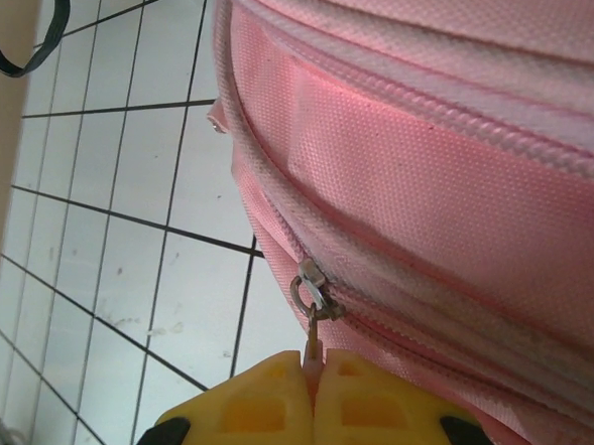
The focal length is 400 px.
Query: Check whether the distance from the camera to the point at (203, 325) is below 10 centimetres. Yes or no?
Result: no
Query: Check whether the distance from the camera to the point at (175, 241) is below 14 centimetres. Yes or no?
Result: no
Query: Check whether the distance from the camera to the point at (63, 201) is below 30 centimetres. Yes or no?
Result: no
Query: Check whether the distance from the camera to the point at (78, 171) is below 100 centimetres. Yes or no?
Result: yes
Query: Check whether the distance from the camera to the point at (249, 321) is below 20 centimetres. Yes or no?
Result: no
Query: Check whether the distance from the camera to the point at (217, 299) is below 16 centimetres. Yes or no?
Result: no
